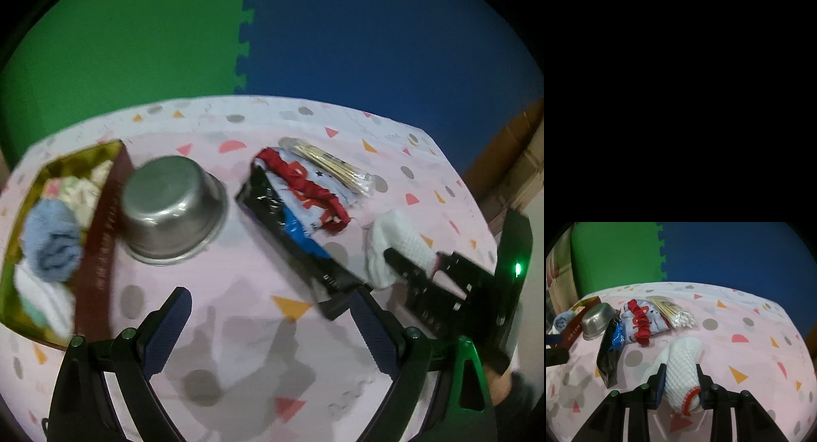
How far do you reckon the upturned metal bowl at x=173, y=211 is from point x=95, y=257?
Best guess: 8.6 centimetres.
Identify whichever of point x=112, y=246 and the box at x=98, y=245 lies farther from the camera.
The more distant is point x=112, y=246.
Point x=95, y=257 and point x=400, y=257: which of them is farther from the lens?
Point x=400, y=257 lies farther out.
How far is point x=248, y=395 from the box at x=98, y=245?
18.0 centimetres or so.
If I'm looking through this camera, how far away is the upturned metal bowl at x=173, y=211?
Depth: 16.2 centimetres.
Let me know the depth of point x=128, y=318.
14.3 centimetres or so.
